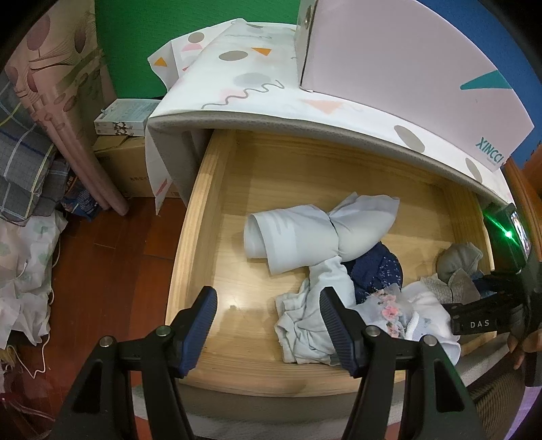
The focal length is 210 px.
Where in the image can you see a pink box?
(406, 68)

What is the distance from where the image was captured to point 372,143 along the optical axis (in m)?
0.125

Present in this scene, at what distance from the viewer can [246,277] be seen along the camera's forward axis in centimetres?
21.8

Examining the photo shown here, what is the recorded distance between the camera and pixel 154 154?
0.171 metres

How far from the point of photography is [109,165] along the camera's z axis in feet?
1.383

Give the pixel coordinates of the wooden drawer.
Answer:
(203, 216)

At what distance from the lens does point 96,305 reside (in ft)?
1.462

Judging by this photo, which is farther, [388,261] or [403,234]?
[403,234]

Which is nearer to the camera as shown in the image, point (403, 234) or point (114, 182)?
point (403, 234)

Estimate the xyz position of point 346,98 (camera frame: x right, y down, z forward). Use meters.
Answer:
(0.065, -0.110, 0.136)

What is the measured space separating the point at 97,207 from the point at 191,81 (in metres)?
0.661

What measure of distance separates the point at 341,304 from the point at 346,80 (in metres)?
0.158

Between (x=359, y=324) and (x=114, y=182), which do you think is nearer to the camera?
(x=359, y=324)

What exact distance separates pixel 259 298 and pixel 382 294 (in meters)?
0.122

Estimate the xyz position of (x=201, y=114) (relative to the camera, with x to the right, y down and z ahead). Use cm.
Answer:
(-4.5, -8.0, 11.9)

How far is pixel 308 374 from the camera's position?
13.3 centimetres

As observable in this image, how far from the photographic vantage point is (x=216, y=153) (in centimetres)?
19.1

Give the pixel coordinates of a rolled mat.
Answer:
(68, 112)

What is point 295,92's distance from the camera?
13.3 cm

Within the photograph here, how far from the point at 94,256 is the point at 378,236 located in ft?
2.476
